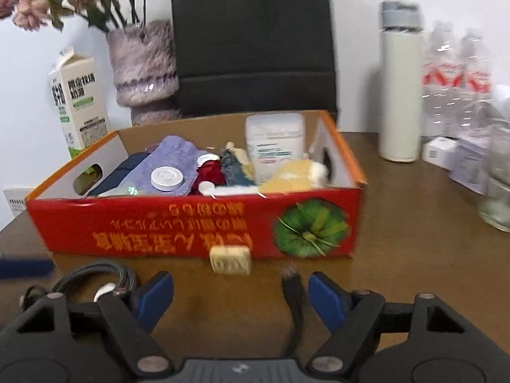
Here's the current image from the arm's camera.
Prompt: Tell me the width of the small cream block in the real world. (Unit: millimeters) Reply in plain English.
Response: It's about 34 mm across.

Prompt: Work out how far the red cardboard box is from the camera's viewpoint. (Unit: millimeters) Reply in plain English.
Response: I'd say 237 mm.

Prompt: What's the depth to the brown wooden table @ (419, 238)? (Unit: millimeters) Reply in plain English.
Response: Its depth is about 248 mm.

